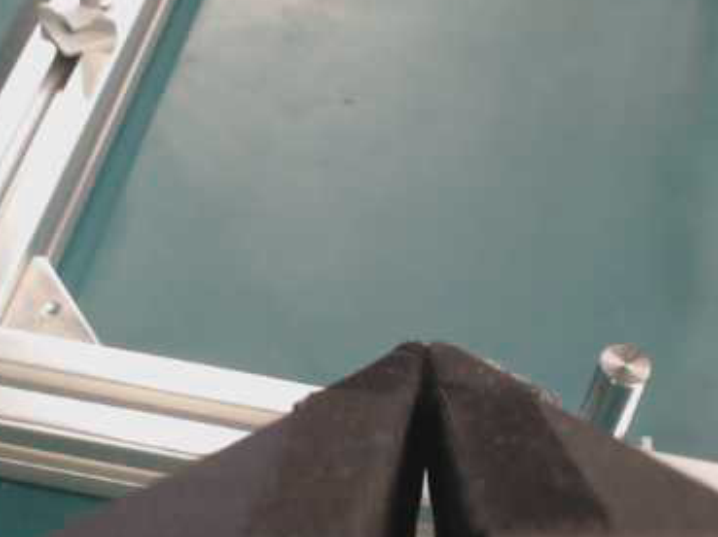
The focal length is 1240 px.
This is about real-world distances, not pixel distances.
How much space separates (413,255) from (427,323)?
28 millimetres

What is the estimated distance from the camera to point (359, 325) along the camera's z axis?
383mm

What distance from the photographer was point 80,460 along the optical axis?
327 mm

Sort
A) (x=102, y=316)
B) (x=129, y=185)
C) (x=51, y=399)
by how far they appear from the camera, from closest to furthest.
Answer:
(x=51, y=399)
(x=102, y=316)
(x=129, y=185)

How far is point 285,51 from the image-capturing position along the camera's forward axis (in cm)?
46.3

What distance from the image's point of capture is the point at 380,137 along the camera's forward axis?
438 mm

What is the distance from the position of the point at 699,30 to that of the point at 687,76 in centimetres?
3.0

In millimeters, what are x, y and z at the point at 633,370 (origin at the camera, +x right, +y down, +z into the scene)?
(63, 23, 282)

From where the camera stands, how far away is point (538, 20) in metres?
0.486

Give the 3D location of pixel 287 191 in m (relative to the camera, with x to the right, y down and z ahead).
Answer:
(-0.024, -0.026, 0.417)

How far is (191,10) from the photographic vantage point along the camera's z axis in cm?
47.4

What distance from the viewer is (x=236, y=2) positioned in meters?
0.480

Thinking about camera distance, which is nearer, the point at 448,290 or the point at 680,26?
the point at 448,290

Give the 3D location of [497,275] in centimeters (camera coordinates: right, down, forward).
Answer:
(4.5, 0.2, 40.0)

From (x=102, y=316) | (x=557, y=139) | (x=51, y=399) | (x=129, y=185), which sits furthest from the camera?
(x=557, y=139)

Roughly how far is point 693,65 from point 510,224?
0.117 meters

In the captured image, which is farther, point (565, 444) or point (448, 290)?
point (448, 290)

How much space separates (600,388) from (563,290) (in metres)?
0.113

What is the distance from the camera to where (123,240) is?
1.305ft

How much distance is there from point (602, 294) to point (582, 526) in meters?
0.323

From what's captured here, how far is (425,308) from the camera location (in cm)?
38.9

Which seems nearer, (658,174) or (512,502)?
(512,502)

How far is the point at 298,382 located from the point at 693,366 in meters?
0.129
